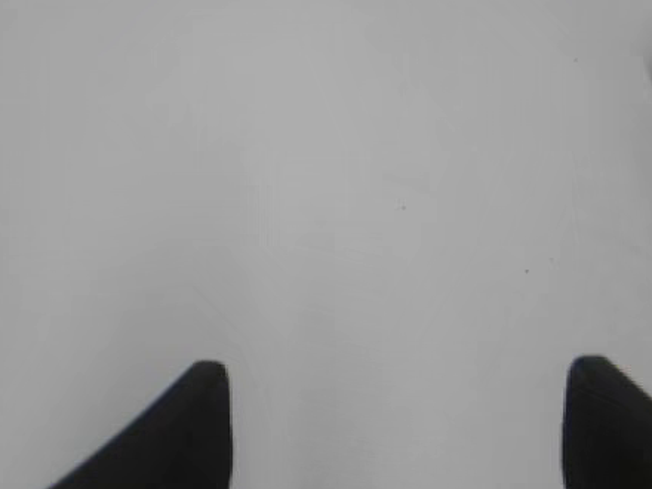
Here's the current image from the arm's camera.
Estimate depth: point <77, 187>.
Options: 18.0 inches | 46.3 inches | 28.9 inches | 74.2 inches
18.0 inches
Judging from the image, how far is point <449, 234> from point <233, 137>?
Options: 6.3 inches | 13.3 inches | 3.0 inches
6.3 inches
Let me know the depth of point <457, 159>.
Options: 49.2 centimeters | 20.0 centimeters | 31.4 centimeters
49.2 centimeters
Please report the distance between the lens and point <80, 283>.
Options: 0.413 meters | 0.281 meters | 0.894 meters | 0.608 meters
0.413 meters
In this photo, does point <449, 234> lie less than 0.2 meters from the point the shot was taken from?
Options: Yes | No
No
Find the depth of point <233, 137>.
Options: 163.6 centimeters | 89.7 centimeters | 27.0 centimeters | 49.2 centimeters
49.2 centimeters
